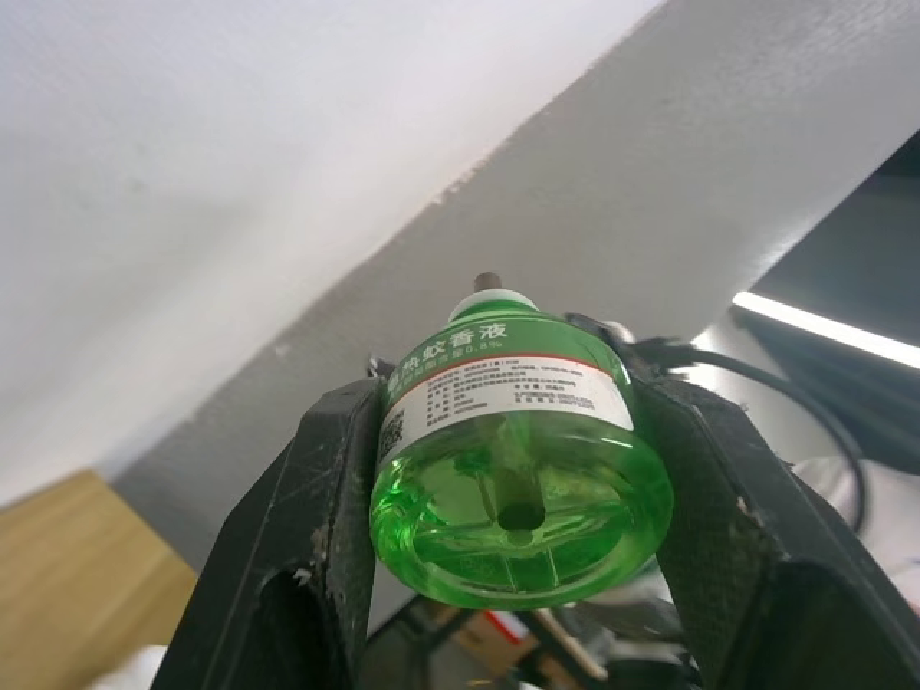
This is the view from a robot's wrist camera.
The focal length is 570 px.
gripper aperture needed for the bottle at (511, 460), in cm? approx. 4 cm
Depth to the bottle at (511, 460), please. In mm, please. approx. 72 mm
